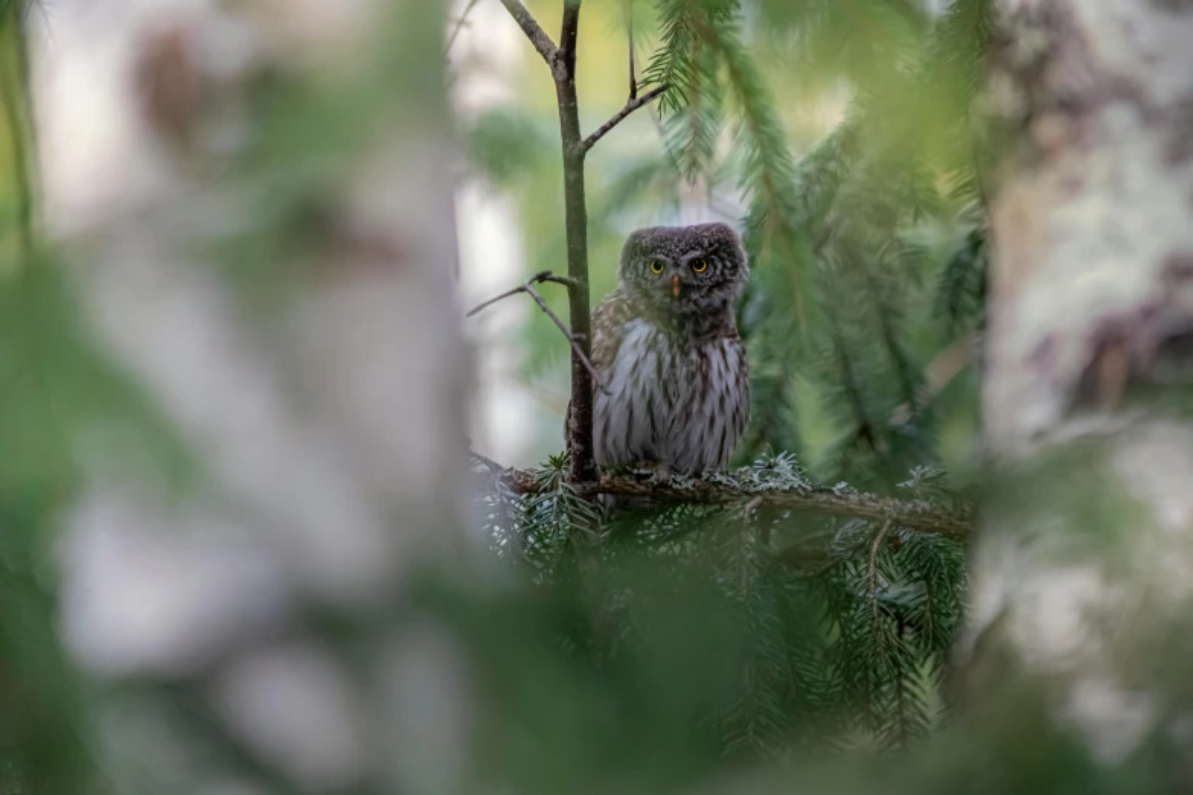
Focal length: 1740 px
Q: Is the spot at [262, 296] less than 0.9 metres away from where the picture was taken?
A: yes
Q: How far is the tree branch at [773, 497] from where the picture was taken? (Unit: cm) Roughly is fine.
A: 112 centimetres
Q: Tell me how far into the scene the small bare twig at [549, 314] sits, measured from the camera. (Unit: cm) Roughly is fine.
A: 99 centimetres
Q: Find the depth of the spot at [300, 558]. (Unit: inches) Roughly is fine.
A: 28 inches
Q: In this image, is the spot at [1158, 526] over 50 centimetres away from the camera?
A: yes
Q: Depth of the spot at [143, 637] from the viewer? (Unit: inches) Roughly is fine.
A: 29 inches
